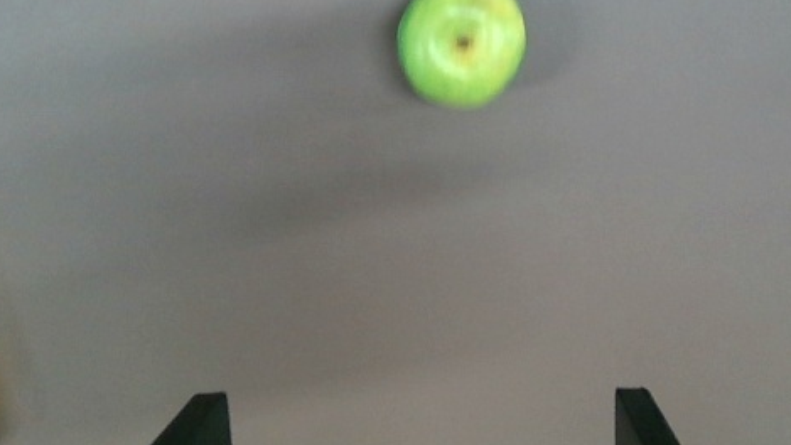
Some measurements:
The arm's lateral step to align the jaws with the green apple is one centimetre to the right.
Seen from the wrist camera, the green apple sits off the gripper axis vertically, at eleven centimetres up.
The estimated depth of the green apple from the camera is thirty-nine centimetres.
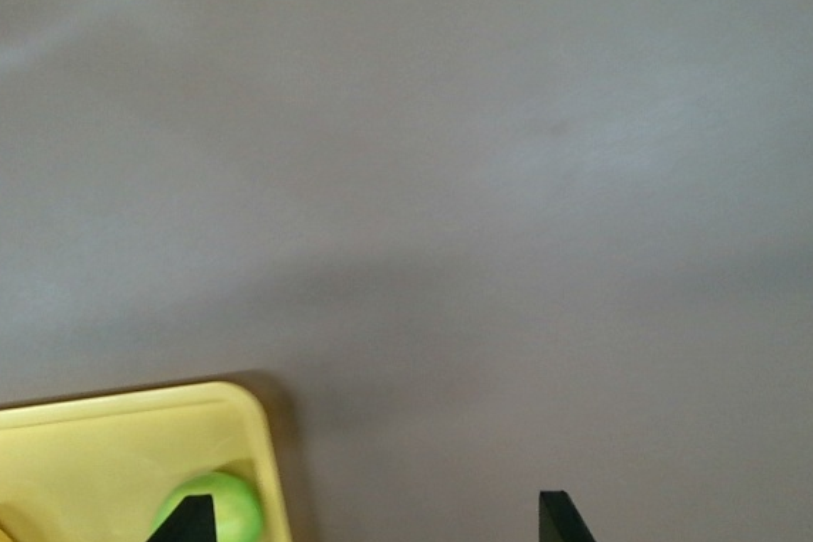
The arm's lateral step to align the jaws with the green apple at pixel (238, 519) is twelve centimetres to the left.
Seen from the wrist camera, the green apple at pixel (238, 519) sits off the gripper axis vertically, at thirteen centimetres down.
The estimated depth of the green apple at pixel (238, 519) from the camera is forty-two centimetres.
